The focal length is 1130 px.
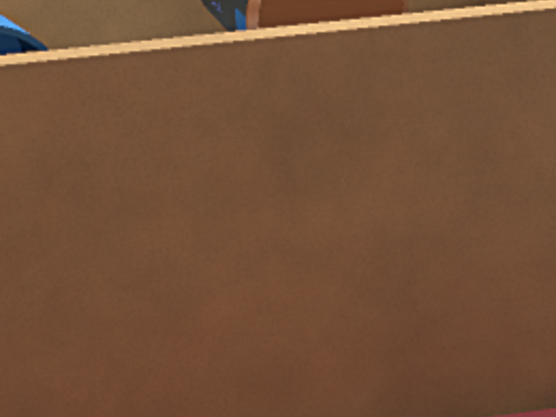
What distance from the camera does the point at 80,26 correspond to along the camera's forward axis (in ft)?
2.073

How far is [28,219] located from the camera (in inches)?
15.86

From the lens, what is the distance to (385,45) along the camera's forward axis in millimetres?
417

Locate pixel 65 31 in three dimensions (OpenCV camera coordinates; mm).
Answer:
(-119, -100, 630)

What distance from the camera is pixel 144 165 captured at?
408 millimetres

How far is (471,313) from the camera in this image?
473 mm

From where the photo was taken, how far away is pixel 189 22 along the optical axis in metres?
0.650

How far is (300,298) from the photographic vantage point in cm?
44.9

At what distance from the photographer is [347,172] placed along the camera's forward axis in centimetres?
43.3

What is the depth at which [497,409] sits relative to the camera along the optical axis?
496 mm
